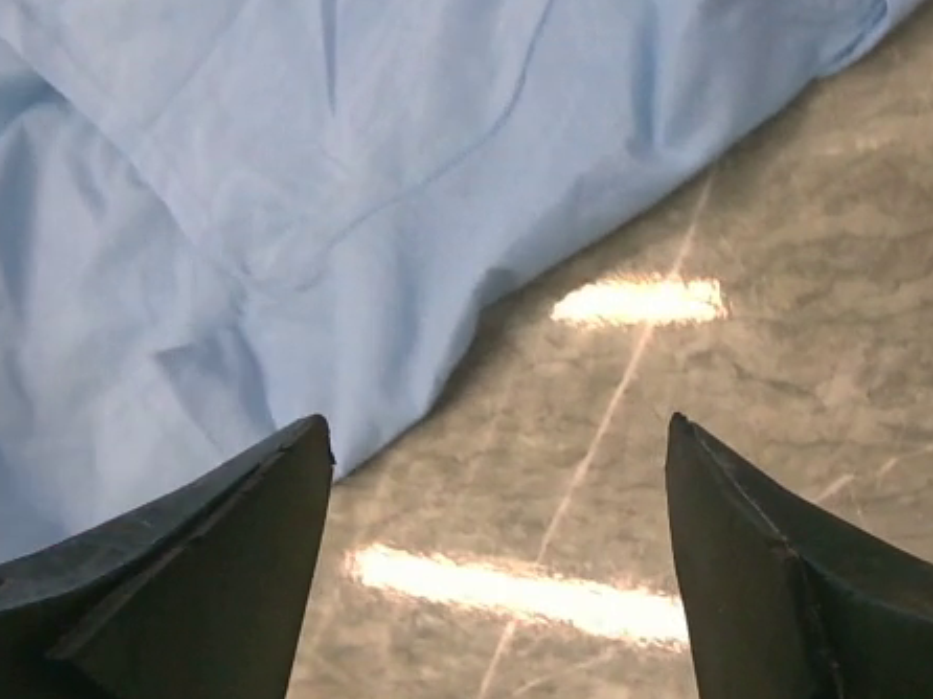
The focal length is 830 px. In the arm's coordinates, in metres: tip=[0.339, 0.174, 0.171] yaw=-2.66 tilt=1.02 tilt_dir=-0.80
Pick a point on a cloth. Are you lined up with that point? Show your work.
Cloth: pixel (360, 93)
Spot straight below the gripper: (703, 423)
Offset right in the picture ≈ -0.140 m
Offset up in the picture ≈ 0.138 m
Picture right, in the arm's axes = (cos(yaw), sin(yaw)) = (cos(-2.66), sin(-2.66)) = (-0.886, -0.463)
Picture up, in the arm's axes = (-sin(yaw), cos(yaw)) = (0.463, -0.886)
Move = offset right * picture right + offset up * picture up = -0.140 * (-0.886, -0.463) + 0.138 * (0.463, -0.886) = (0.188, -0.057) m
New position = tip + move = (0.339, 0.174) + (0.188, -0.057) = (0.527, 0.117) m
Length of the move = sqrt(0.188^2 + (-0.057)^2) = 0.196 m
Lined up (within 0.02 m)? 0.196 >= 0.02, so no
